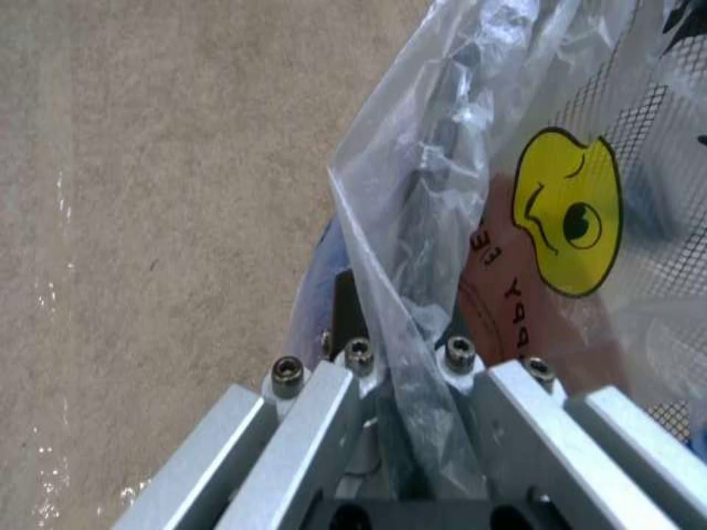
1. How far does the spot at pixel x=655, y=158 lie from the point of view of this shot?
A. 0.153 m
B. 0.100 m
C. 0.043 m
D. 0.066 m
A. 0.153 m
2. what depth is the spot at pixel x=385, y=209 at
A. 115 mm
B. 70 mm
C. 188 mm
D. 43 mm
A. 115 mm
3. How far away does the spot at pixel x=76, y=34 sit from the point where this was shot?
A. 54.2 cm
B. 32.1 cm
A. 54.2 cm
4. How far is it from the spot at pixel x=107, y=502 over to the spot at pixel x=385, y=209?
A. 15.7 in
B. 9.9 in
A. 15.7 in
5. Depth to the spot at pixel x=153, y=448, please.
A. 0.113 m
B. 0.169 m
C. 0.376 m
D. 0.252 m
C. 0.376 m
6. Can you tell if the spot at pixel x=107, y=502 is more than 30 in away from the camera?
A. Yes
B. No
B. No
